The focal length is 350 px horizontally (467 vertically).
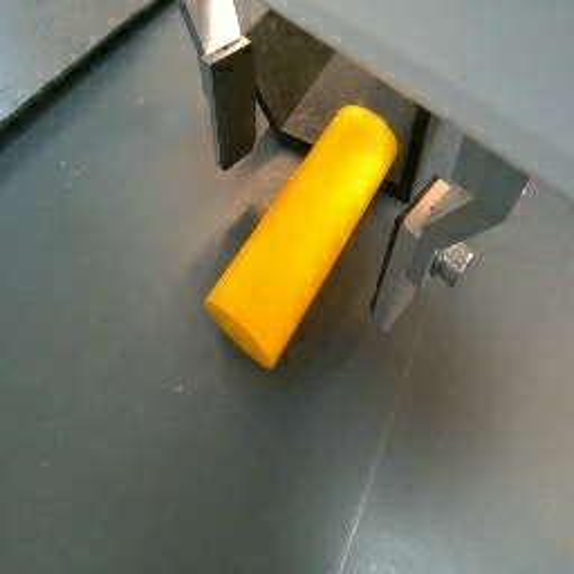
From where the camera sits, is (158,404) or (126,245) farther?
(126,245)

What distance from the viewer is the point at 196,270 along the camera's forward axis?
0.17 m

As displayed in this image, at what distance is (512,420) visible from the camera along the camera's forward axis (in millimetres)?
130

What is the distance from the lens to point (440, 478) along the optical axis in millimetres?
123

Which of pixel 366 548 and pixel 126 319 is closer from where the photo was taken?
pixel 366 548

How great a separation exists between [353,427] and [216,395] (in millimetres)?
54

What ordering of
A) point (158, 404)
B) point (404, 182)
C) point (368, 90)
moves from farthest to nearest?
point (368, 90), point (404, 182), point (158, 404)

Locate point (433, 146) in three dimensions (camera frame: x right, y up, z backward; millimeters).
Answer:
(87, 61, -197)

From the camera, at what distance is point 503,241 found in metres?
0.17

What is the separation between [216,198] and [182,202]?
0.02 m

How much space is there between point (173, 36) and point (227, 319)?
0.21 m

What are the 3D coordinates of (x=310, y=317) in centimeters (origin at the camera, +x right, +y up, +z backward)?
(1.3, -0.9, -15.3)

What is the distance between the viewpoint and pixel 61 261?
17.3 cm

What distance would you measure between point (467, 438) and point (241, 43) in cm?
14.2

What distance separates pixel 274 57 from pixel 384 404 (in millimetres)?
153

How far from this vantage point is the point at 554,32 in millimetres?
49

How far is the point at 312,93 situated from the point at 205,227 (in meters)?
0.09

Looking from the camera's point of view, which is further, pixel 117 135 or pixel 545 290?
pixel 117 135

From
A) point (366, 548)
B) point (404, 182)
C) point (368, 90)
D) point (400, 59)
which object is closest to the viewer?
point (400, 59)

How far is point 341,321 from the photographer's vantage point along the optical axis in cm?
15.2

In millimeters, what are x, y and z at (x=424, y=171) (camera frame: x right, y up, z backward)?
(79, 48, -190)

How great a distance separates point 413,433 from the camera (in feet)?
0.42

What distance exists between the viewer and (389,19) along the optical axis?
6.3cm
